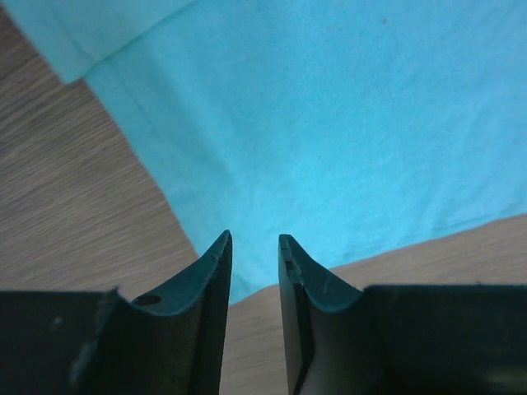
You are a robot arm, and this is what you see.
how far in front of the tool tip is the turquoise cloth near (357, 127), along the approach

6 centimetres in the pointing direction.

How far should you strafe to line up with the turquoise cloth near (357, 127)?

5 centimetres right, roughly.

